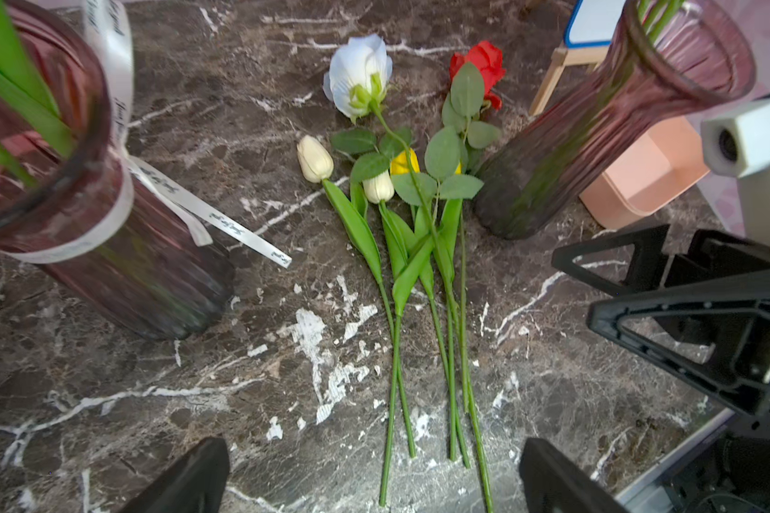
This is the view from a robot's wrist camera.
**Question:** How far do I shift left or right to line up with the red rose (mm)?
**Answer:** Right by 138mm.

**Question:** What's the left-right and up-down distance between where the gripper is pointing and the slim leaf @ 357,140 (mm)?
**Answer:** Left by 19mm; up by 57mm.

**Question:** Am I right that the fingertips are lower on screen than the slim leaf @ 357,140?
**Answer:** Yes.

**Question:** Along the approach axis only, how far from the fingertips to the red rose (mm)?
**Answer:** 400mm.

